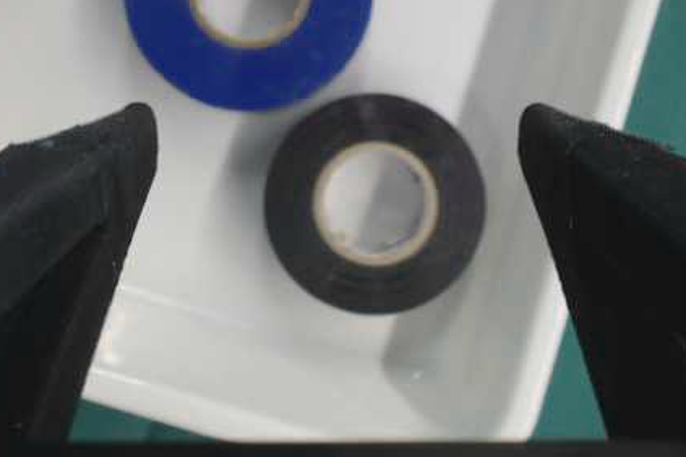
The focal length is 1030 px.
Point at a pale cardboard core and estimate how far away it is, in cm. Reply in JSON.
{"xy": [375, 196], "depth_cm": 32.4}
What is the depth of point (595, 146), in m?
0.135
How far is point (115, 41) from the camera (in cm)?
32.5
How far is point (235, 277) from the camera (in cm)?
32.3
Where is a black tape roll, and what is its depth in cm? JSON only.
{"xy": [390, 122], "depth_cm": 30.6}
